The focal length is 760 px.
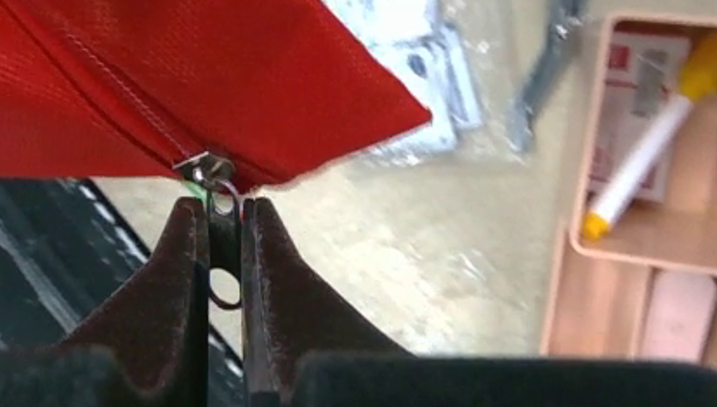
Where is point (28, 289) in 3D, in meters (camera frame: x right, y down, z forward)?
(-0.193, 0.051, 0.423)

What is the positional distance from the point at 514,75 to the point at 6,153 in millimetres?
269

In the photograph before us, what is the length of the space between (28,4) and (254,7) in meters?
0.032

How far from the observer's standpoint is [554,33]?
348 millimetres

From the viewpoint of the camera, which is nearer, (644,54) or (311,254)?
(644,54)

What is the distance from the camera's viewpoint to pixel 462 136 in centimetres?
36.3

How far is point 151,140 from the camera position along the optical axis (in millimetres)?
116

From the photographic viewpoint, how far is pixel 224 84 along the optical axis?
114 mm

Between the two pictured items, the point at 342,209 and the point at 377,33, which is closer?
the point at 377,33

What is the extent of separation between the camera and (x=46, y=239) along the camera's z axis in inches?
16.52

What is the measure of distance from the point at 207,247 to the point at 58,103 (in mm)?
31

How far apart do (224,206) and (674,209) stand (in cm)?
26.9

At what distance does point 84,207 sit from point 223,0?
1.099 ft

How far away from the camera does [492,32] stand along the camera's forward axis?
352 mm

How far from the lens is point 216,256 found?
0.108m

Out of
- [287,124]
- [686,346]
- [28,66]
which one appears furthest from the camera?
[686,346]

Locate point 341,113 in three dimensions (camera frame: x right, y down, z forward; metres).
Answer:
(-0.003, -0.015, 0.129)

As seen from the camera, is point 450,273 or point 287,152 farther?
point 450,273

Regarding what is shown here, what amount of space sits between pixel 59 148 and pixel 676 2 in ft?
0.965

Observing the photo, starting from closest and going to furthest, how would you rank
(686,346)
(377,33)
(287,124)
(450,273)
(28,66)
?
1. (28,66)
2. (287,124)
3. (686,346)
4. (377,33)
5. (450,273)

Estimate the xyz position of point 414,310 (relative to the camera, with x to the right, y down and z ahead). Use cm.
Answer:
(2.6, 5.2, 39.1)

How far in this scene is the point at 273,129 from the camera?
0.406 ft

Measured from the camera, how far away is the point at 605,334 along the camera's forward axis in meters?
0.360
